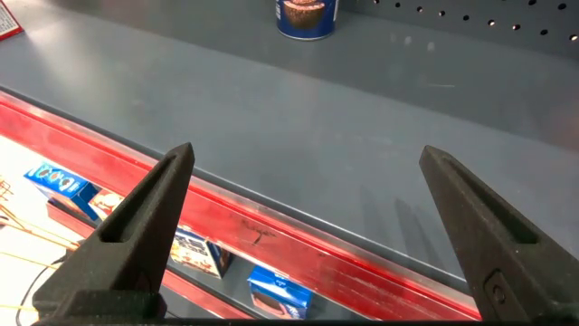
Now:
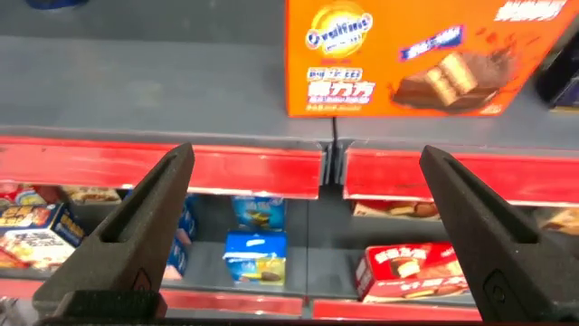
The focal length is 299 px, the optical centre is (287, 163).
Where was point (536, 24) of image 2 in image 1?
out of view
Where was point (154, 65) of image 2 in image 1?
[446, 148]
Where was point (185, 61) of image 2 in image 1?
[491, 152]
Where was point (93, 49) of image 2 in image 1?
[357, 96]
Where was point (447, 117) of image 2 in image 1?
out of view
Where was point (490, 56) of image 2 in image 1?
out of view
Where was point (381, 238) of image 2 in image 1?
out of view
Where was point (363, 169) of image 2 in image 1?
out of view
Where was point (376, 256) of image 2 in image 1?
out of view
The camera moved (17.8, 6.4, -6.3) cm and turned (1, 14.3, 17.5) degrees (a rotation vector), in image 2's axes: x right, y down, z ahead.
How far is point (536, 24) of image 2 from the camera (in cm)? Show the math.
Match in image 1: out of view, so can't triangulate
Estimated depth ~ 18.4 cm
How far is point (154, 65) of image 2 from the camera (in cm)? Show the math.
Match in image 1: (446, 148)
Lens distortion: small
Corrected for the turn = (446, 148) rotated by (-1, -14.3, -17.5) degrees = (351, 122)
Parallax in x = 351 - 154 = 197 px
Pixels from centre = 351 - 287 = 64 px
Depth = (focal length * move right - pixels from centre * move ahead) / parallax = (299 * 17.8 - 64 * (-6.3)) / 197 = (5322.2 - (-403.2)) / 197 = 5725.4 / 197 = 29.1 cm
